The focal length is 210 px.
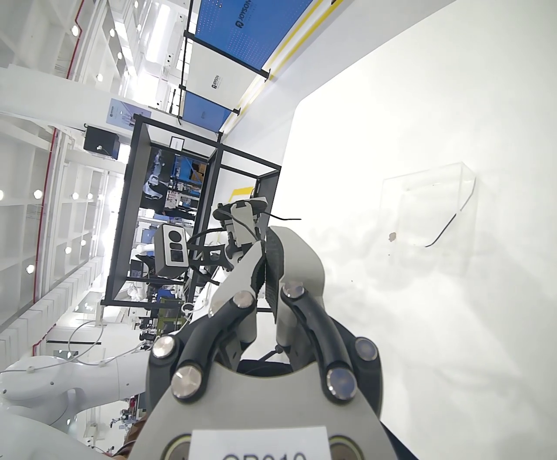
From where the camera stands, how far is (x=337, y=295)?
37.5 centimetres

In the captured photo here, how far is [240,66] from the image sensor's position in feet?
9.111

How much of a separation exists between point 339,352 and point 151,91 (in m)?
5.821

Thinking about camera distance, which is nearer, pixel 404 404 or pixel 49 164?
pixel 404 404

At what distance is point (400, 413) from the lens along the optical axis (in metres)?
0.243

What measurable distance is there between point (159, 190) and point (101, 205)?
228.5 cm

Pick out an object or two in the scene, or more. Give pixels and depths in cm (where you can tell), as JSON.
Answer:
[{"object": "thin black strip", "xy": [443, 230], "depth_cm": 24.4}, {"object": "tie", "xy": [293, 219]}]

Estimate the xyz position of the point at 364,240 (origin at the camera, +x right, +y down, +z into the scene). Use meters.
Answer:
(0.150, 0.028, 0.346)

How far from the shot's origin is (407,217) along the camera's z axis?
0.287 metres

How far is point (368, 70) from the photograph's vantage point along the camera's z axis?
0.409 m

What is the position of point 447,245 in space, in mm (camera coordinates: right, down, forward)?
(204, 26, 238)

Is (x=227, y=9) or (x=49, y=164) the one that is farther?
(x=49, y=164)

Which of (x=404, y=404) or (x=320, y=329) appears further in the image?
(x=404, y=404)

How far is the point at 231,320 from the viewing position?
0.246ft

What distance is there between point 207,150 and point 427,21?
386.0 cm

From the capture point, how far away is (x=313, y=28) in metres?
1.961

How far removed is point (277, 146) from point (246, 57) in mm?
1459

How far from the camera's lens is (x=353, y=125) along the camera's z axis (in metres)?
0.421
